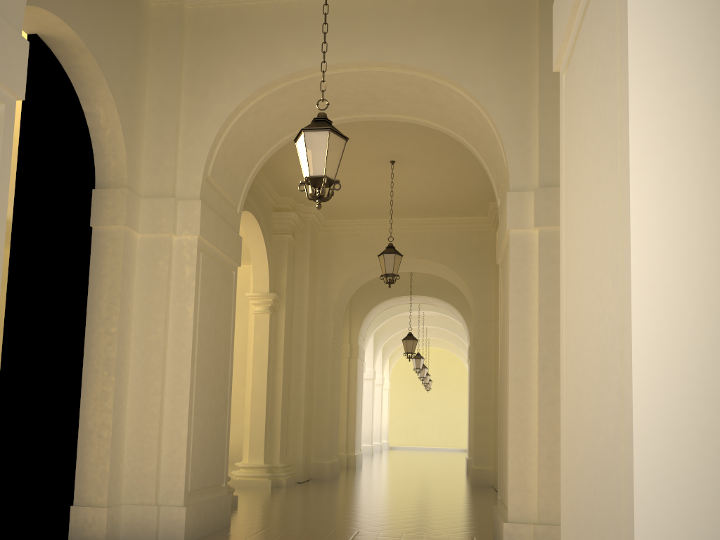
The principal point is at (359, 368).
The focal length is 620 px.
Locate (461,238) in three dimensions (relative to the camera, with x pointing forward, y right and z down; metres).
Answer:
(15.43, 2.55, -3.26)

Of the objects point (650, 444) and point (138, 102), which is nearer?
point (650, 444)

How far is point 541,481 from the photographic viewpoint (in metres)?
6.37

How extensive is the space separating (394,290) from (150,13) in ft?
43.5

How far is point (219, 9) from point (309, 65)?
1392mm

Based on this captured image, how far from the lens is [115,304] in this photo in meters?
6.91

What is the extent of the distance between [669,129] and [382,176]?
36.6 ft

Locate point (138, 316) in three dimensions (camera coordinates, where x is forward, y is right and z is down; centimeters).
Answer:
(718, -258, -60)

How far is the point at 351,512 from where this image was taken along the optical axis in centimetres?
987

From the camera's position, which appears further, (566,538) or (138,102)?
(138,102)

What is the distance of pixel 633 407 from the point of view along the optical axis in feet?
7.03

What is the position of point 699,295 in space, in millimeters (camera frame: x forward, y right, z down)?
(2145, 1184, -253)

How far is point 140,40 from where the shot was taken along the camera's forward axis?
23.9 ft

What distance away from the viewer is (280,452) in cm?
1387

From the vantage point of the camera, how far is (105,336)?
6.90m

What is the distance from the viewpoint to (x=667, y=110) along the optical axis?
222 cm

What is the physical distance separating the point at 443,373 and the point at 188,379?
116ft

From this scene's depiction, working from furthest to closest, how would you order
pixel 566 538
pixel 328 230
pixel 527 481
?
1. pixel 328 230
2. pixel 527 481
3. pixel 566 538

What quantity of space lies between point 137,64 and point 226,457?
16.3 ft

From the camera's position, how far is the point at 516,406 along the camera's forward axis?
6.58 meters

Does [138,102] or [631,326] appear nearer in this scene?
[631,326]

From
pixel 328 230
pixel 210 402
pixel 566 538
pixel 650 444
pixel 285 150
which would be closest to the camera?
pixel 650 444

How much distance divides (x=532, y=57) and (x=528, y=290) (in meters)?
2.66
